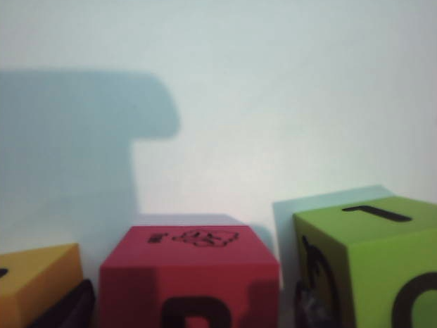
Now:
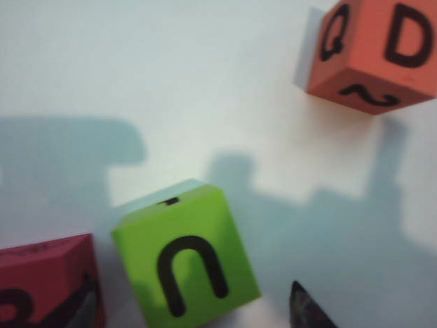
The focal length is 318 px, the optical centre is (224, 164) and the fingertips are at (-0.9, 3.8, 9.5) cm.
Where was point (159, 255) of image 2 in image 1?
[397, 294]
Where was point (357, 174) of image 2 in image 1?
out of view
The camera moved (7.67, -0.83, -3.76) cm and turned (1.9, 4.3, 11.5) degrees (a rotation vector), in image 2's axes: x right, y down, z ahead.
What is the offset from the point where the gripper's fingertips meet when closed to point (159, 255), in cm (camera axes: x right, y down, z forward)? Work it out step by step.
In image 1: (397, 294)
Lens distortion: small
Without the rotation = (397, 294) rotated by (-1.9, -4.3, -11.5) degrees = (392, 267)
Shift in x = 392 - 159 = 233 px
Pixels from centre = 392 - 224 = 168 px
Depth = (focal length × move right - pixels from centre × move ahead) / shift = (318 × 7.67 - 168 × (-3.76)) / 233 = (2439.06 - (-631.68)) / 233 = 3070.74 / 233 = 13.2 cm
Right of the camera = (x - centre x) × depth / focal length = (159 - 224) × 13.2 / 318 = -2.7 cm
Down from the camera = (y - centre y) × depth / focal length = (255 - 164) × 13.2 / 318 = 3.8 cm
Offset = (right, down, depth) - fingertips = (-2.7, 3.8, 13.2) - (-0.9, 3.8, 9.5) = (-1.8, 0.0, 3.7) cm
Between the fingers? no
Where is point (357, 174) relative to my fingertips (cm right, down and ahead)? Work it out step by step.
In image 1: out of view, so can't triangulate
Estimated depth ≈ 20.8 cm
Right of the camera = (x - centre x) × depth / focal length = (357 - 224) × 20.8 / 318 = 8.7 cm
Down from the camera = (y - centre y) × depth / focal length = (174 - 164) × 20.8 / 318 = 0.7 cm
Offset = (right, down, depth) - fingertips = (8.7, 0.7, 20.8) - (-0.9, 3.8, 9.5) = (9.6, -3.1, 11.3) cm
Between the fingers? no
